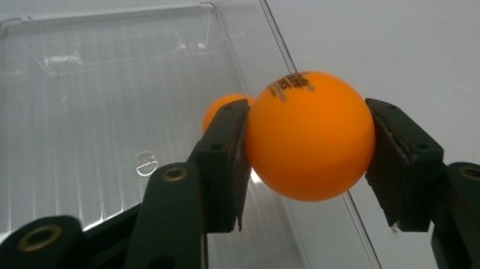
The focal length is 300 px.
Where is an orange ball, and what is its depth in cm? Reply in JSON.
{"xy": [311, 123], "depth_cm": 6.5}
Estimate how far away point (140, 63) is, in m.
0.21
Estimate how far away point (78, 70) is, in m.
0.20
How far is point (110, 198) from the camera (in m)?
0.17
